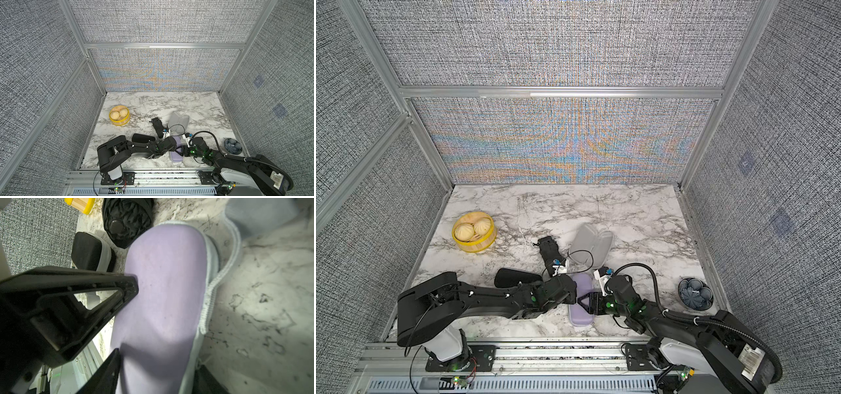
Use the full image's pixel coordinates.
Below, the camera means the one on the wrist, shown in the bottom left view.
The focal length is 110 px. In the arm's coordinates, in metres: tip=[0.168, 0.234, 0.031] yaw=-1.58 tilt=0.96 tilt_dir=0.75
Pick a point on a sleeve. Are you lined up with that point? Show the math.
Sleeve: at (163, 299)
Where the gripper would land, going straight down: (153, 355)
Gap right in the picture ≈ 0.023 m
Gap up in the picture ≈ 0.043 m
Picture right, in the arm's axes = (cos(yaw), sin(yaw)) = (cos(-1.58), sin(-1.58)) = (-0.009, -1.000)
Picture up, in the arm's axes = (-sin(yaw), cos(yaw)) = (1.000, -0.009)
Move = gap right * picture right + gap up * picture up = 0.023 * (-0.009, -1.000) + 0.043 * (1.000, -0.009) = (0.043, -0.023) m
New position = tip + move = (0.168, 0.234) + (0.043, -0.023) = (0.211, 0.211) m
Length of the move = sqrt(0.043^2 + (-0.023)^2) = 0.049 m
Lined up (within 0.02 m)? 0.049 >= 0.02, so no
